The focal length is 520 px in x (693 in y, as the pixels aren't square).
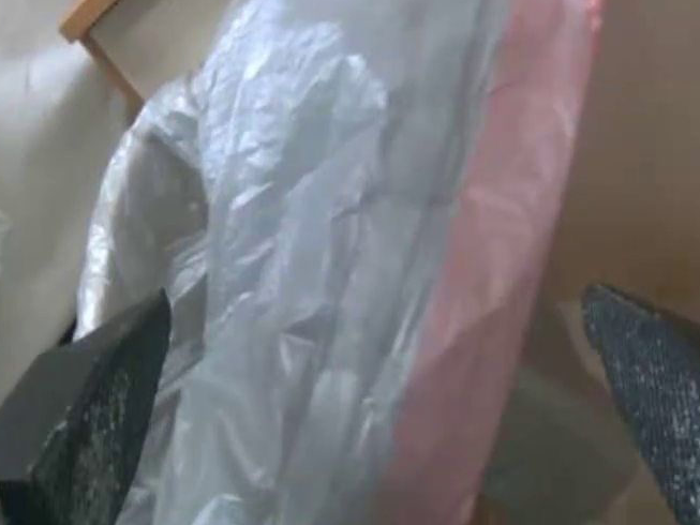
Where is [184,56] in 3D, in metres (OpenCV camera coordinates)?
(-0.131, -0.123, 0.412)

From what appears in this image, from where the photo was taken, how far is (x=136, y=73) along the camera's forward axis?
43.6 cm

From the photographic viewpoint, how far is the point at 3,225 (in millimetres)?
368

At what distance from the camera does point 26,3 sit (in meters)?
0.462

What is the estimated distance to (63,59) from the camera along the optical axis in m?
0.475

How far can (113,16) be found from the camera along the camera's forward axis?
40.3 cm

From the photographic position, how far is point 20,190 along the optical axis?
0.428 metres

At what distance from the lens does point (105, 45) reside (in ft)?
1.396

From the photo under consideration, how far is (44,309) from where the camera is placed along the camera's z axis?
0.429 metres

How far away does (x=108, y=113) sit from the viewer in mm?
506

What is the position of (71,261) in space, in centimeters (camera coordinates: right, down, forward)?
(-25.1, 0.0, 45.7)
